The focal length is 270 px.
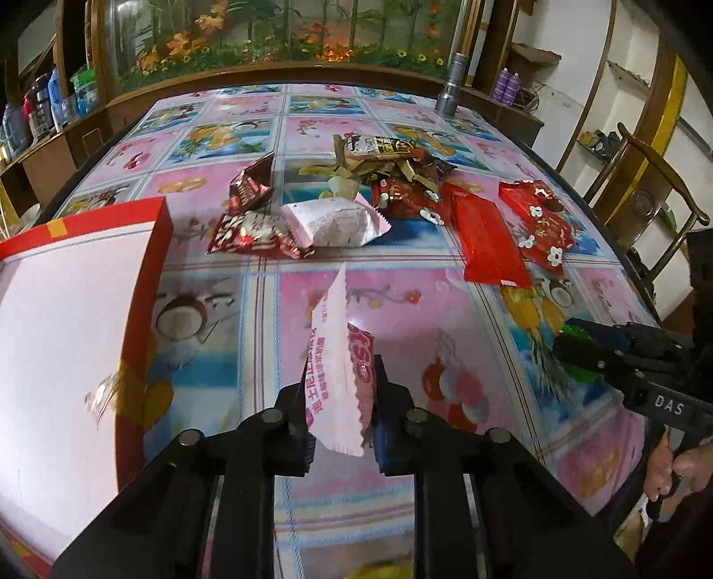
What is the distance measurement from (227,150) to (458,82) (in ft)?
1.588

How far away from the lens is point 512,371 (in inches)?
5.51

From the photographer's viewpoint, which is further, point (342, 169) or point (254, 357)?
point (342, 169)

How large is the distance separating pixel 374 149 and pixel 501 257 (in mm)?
132

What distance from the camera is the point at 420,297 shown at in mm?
167

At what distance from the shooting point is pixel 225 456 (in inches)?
2.49

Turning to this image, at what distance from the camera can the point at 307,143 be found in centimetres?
27.9

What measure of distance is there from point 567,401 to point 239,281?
22.9 centimetres

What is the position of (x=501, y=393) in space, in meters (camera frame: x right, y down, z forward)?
(0.091, 0.058, 0.131)

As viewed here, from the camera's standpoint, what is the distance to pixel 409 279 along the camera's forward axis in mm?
175

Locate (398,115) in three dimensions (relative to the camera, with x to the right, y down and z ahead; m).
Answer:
(0.094, -0.303, 0.396)

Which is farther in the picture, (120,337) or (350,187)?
(350,187)

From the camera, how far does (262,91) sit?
423mm

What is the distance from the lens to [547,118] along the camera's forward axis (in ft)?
3.449

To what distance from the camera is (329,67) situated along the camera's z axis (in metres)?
0.914

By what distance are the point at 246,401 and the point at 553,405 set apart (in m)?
0.180

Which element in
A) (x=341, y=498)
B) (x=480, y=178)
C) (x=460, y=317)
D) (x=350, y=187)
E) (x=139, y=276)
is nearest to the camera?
(x=341, y=498)

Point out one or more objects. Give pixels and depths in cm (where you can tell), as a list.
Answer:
- red flowered packet (539, 223): 20.8 cm
- pink snack packet (340, 356)
- metal flashlight (450, 89): 42.6 cm
- white pillow packet (334, 221): 16.7 cm
- long plain red packet (486, 236): 19.1 cm
- worktop (446, 303): 16.6 cm
